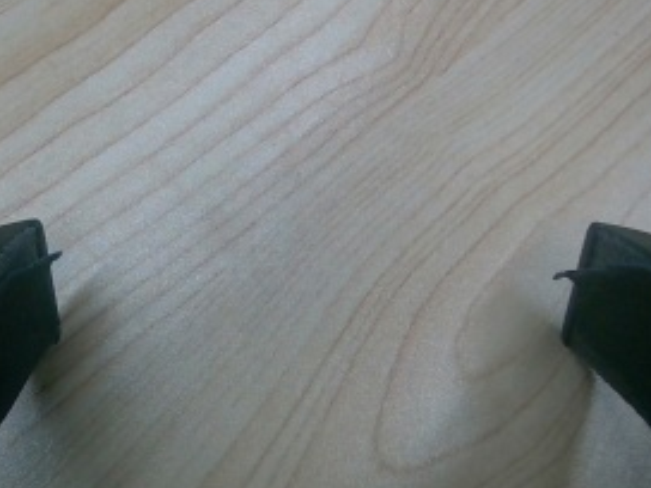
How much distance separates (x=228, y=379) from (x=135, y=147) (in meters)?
0.053

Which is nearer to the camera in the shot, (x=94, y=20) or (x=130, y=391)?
(x=130, y=391)

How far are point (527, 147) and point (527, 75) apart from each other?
2.0 centimetres

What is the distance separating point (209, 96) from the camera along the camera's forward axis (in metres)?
0.115

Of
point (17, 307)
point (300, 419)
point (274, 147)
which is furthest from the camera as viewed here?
point (274, 147)

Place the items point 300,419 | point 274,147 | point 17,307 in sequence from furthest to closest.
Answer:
1. point 274,147
2. point 300,419
3. point 17,307

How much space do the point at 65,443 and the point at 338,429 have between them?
0.155ft

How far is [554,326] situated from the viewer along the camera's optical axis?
0.103 m

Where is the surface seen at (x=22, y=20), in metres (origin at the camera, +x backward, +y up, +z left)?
(-0.118, 0.054, 0.073)

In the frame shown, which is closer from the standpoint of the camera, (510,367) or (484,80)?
(510,367)

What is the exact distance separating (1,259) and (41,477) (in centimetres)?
4.0

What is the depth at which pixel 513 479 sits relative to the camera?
0.091 meters

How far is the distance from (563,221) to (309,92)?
0.198ft

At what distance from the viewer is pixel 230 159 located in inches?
4.30

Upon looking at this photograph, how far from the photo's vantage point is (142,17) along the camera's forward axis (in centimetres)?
12.1

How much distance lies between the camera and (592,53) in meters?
0.131

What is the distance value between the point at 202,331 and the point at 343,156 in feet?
0.155

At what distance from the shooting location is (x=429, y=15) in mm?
130

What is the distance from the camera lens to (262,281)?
0.100 m

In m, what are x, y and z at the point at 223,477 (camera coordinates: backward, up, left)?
(-0.086, -0.039, 0.017)

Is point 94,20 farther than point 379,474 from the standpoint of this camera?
Yes

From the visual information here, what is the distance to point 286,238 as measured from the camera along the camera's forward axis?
0.104 m

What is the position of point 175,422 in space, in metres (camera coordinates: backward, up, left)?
(-0.088, -0.031, 0.026)
